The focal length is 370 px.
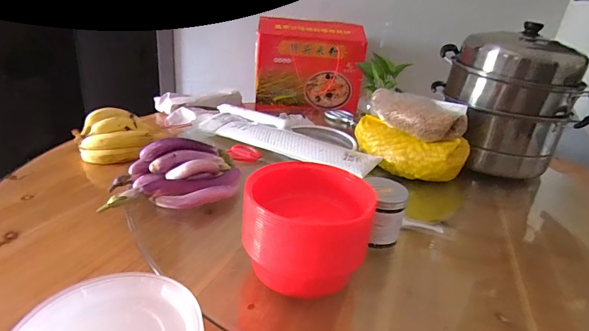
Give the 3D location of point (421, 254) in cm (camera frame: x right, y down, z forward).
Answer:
(22.0, 15.3, 63.5)

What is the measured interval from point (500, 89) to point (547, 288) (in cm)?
47.9

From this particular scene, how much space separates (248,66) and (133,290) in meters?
1.116

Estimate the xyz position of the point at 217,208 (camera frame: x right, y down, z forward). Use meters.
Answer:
(-0.146, 0.081, 0.698)

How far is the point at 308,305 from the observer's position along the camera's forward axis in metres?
0.516

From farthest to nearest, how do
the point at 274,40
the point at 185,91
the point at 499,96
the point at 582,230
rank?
the point at 185,91, the point at 274,40, the point at 582,230, the point at 499,96

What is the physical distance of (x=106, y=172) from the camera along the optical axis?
878mm

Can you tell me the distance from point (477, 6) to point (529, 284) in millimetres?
1495

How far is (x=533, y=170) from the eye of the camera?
901 millimetres

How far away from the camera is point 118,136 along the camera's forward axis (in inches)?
32.98

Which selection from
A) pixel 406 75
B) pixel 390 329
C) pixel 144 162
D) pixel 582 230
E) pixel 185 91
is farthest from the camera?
pixel 406 75

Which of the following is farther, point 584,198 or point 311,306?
point 584,198

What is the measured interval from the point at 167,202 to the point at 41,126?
2137 mm

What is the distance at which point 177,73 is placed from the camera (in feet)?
5.001

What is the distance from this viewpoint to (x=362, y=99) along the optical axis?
3.763ft

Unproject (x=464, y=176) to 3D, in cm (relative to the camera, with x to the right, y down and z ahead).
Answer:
(44.5, 2.9, 96.4)

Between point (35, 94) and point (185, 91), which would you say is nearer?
point (185, 91)

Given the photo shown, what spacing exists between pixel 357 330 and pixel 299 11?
6.754 ft

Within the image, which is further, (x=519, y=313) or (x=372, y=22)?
(x=372, y=22)

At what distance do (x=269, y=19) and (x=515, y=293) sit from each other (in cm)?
108.7

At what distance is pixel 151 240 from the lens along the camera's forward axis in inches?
23.62

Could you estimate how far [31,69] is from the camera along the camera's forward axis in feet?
7.268

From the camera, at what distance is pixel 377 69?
1080mm
